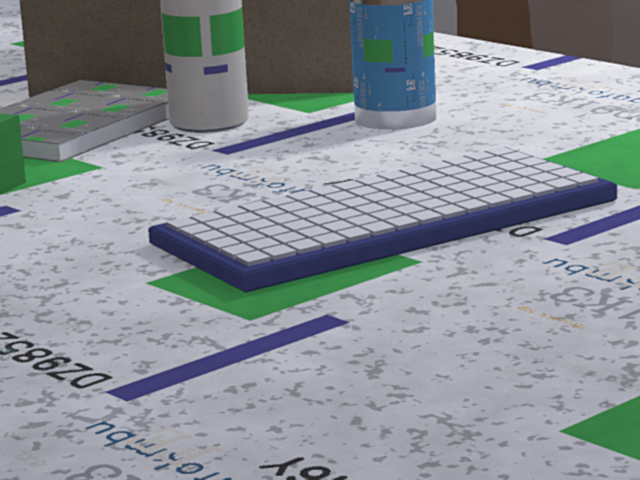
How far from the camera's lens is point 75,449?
1034mm

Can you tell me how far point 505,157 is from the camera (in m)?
1.460

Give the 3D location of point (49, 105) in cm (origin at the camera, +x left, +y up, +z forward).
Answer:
(22.8, 11.4, 169.1)

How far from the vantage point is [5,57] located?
195.7cm

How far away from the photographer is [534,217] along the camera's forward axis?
1362 millimetres

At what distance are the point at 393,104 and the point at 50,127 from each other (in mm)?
278

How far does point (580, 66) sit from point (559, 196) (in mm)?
448

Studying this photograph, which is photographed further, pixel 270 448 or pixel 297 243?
pixel 297 243

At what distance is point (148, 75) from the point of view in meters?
1.768

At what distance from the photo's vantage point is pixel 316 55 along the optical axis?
1.739 metres

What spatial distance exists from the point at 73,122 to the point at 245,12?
0.657 feet

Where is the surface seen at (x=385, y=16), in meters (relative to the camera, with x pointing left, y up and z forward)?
(-0.052, 0.177, 1.590)

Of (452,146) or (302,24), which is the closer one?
(452,146)

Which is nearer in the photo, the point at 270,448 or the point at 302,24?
the point at 270,448

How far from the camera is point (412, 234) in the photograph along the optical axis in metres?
1.311

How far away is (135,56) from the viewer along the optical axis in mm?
1764

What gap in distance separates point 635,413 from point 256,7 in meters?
0.782
